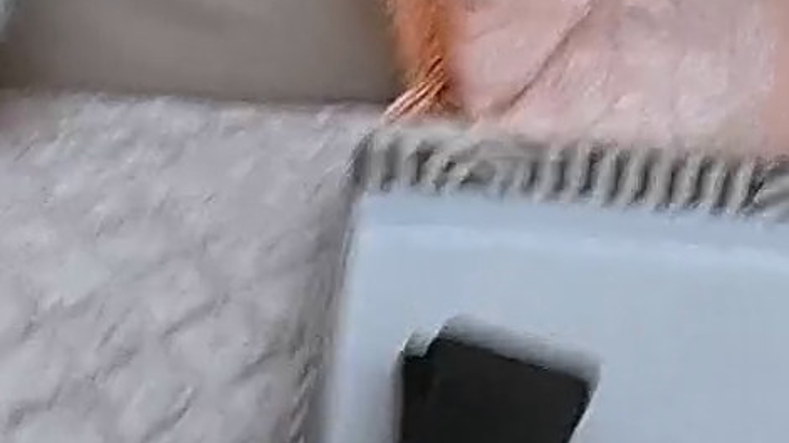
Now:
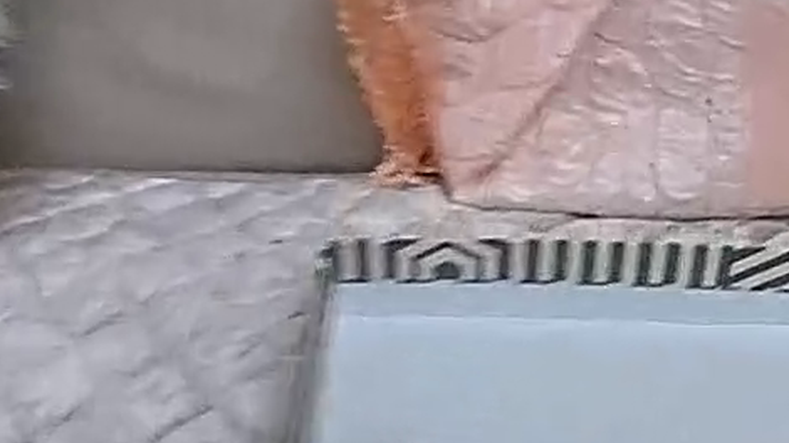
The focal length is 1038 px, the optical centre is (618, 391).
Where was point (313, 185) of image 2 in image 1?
[330, 112]
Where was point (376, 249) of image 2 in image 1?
[403, 157]
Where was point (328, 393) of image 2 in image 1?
[351, 291]
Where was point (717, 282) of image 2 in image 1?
[742, 206]
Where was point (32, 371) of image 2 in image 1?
[40, 264]
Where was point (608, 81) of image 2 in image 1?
[632, 21]
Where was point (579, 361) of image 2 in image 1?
[605, 275]
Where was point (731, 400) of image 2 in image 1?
[755, 319]
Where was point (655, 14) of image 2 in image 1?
out of view
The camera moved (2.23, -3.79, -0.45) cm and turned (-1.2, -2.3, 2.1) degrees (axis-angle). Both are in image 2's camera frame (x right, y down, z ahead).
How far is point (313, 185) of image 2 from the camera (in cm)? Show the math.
Same point in image 1: (330, 112)
Lens distortion: too large to triangulate
Depth ≈ 46.8 cm
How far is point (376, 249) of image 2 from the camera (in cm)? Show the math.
Same point in image 1: (403, 157)
Lens distortion: too large to triangulate
Depth ≈ 35.8 cm
